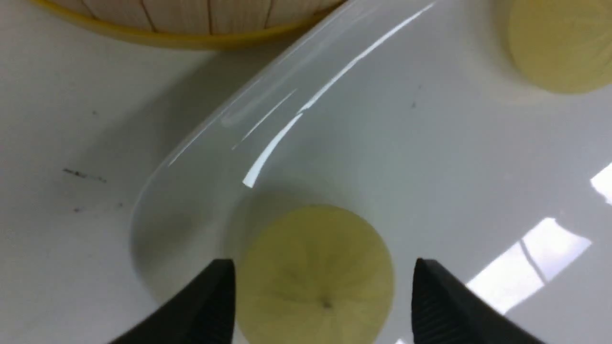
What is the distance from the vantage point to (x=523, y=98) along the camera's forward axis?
190 mm

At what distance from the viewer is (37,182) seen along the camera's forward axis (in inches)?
6.11

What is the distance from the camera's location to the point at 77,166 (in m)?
0.158

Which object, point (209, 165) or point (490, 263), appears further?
point (490, 263)

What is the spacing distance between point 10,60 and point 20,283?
0.260ft

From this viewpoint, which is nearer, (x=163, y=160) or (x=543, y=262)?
(x=163, y=160)

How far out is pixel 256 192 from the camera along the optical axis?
16.5 cm

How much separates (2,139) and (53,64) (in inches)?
1.25

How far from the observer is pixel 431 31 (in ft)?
0.579

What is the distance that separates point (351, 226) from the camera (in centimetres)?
15.8

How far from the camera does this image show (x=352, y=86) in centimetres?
17.1

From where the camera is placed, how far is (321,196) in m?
0.173

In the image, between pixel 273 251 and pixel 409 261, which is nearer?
pixel 273 251

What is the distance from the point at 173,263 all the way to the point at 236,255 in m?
0.023

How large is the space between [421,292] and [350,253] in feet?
0.133

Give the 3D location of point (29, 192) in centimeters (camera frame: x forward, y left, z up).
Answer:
(15.5, 10.0, -0.5)

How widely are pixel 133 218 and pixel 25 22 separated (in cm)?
7.8

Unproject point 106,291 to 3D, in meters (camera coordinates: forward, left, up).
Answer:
(0.161, 0.075, -0.042)

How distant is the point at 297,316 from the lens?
0.461 ft

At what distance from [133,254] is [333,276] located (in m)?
0.073

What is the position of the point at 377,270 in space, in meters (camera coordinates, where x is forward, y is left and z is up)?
(0.147, -0.023, -0.032)
